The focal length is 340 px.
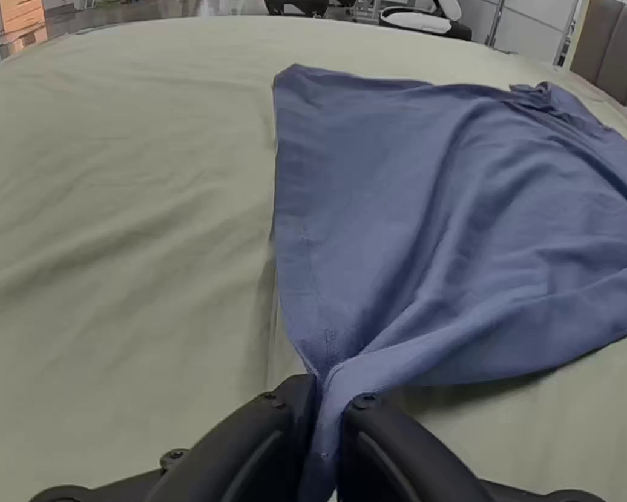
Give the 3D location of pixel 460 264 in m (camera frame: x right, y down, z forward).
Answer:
(0.095, 0.009, 0.210)

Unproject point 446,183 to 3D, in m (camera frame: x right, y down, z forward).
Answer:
(0.113, -0.056, 0.273)

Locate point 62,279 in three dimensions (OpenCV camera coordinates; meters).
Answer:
(-0.161, 0.020, 0.183)

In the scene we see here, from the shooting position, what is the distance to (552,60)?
2.068m

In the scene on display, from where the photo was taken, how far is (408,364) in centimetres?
13.2

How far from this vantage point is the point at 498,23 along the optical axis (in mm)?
2626

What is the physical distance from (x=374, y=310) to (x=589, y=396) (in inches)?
5.56

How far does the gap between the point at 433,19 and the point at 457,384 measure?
276.9 centimetres

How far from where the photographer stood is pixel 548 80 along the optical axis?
0.727 m

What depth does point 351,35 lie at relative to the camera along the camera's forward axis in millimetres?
717

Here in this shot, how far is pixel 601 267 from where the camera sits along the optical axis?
0.727ft

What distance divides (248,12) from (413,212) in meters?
4.437

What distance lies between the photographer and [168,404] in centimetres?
14.5

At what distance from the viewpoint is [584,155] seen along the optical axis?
0.365m

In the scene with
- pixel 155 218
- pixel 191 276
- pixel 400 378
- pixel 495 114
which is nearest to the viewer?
pixel 400 378

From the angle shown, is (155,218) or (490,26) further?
(490,26)

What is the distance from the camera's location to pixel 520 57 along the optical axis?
897 mm

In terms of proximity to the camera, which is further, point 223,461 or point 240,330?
point 240,330

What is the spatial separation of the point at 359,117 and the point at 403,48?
46.9 centimetres

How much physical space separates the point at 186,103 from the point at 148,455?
36.5cm

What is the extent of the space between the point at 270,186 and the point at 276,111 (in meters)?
0.126

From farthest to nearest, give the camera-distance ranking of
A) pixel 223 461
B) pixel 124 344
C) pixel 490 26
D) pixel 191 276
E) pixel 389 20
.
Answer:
pixel 490 26 > pixel 389 20 > pixel 191 276 > pixel 124 344 > pixel 223 461

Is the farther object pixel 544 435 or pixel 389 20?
pixel 389 20
